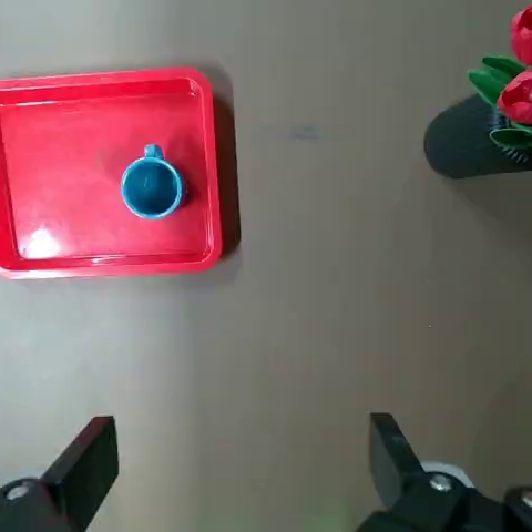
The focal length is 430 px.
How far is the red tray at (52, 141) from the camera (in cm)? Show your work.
Real size ≈ 26.1 cm
Opposite edges: (86, 75), (98, 274)
Size in the image = sqrt((98 - 86)^2 + (274 - 75)^2) = 199 px
Depth = focal length * real size / size in the image = 430 * 26.1 / 199 = 56.4 cm
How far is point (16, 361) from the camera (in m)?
0.65
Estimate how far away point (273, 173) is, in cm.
59.0
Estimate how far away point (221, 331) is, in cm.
62.9
